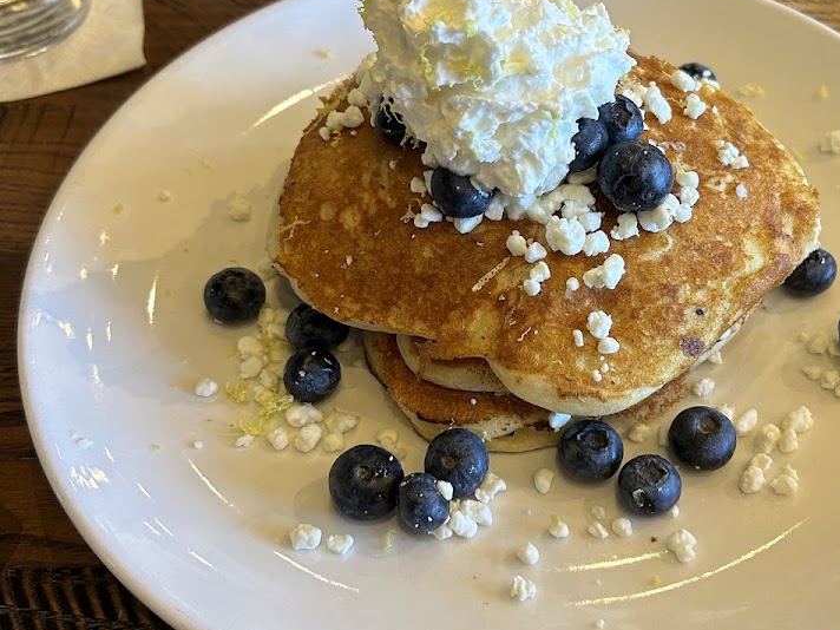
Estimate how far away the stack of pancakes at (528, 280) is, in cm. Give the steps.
Edges: (276, 242), (818, 242)
Physical span ≈ 13.7 cm
Span in the image = 818 - 276 = 542 px
Focal length ≈ 1190 px
Distance from the camera = focal length · physical span / span in the image = 1190 · 13.7 / 542 = 30.1 cm
